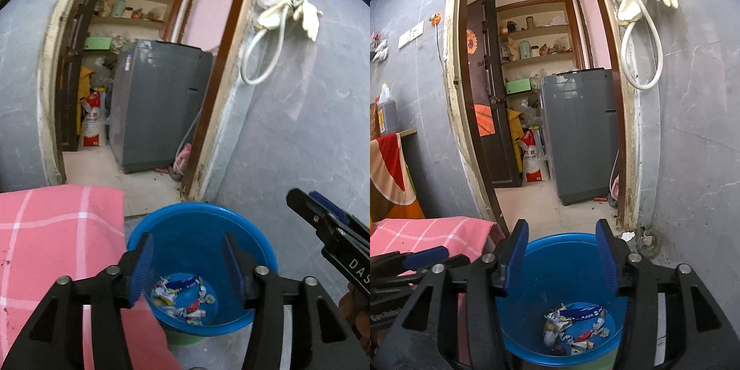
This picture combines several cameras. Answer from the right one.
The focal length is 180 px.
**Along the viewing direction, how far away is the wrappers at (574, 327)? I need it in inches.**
I'd estimate 14 in.

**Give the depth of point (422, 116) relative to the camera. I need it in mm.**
Estimated at 548 mm.

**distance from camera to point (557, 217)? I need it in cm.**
111 cm.

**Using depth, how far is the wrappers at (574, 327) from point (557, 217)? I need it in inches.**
roughly 31 in

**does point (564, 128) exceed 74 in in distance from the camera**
nope

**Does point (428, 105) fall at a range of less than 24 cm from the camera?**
nope

